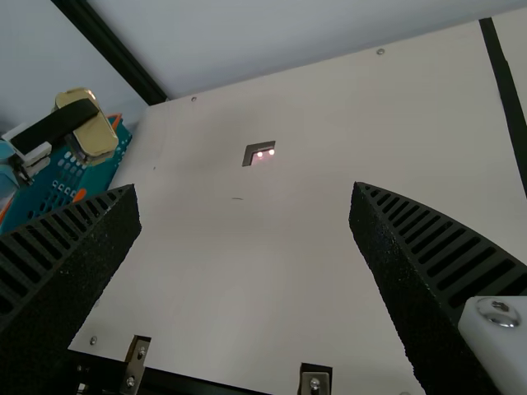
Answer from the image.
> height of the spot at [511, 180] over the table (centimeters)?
roughly 0.0 cm
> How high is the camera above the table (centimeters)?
roughly 41.7 cm
